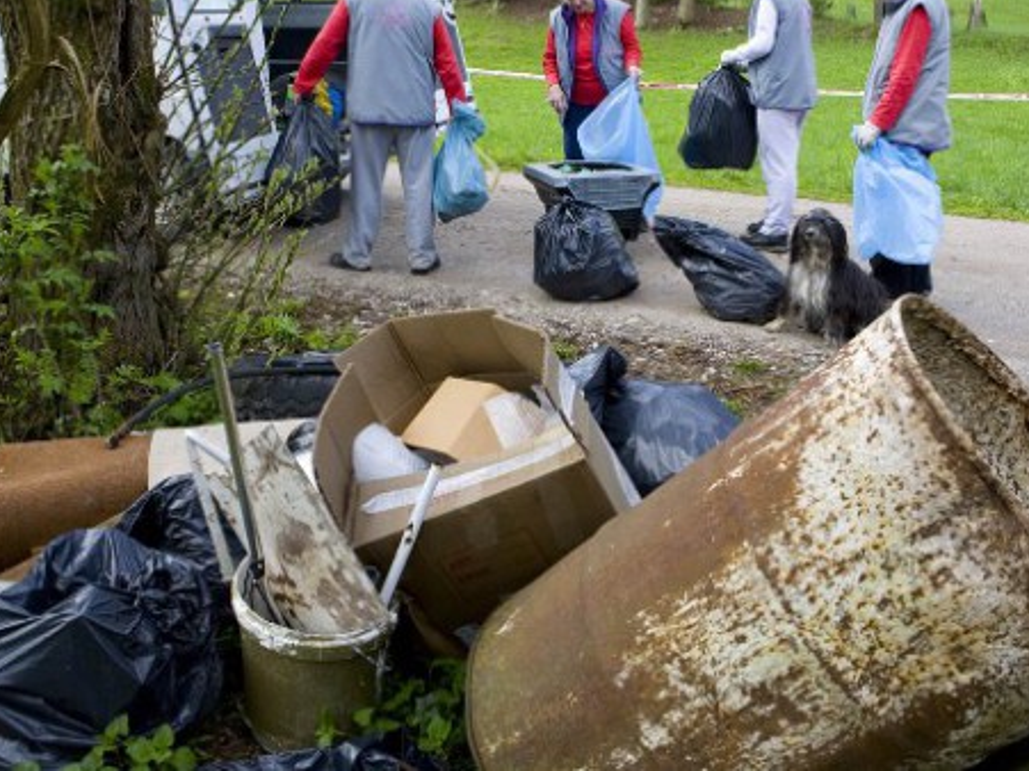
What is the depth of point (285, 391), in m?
3.850
